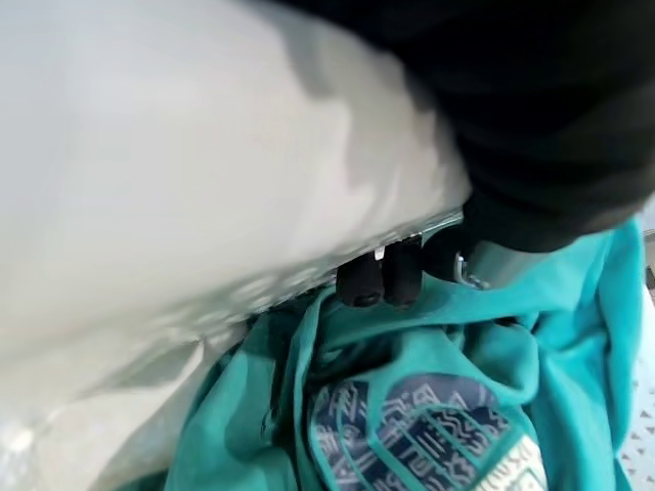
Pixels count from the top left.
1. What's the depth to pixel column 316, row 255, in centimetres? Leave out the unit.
6.9
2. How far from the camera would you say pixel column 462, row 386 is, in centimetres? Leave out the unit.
10.6
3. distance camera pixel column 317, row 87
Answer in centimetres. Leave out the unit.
5.2
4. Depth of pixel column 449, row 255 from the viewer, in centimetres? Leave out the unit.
9.6
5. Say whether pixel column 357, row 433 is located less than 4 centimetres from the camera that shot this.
no
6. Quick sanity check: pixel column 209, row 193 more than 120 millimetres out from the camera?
no
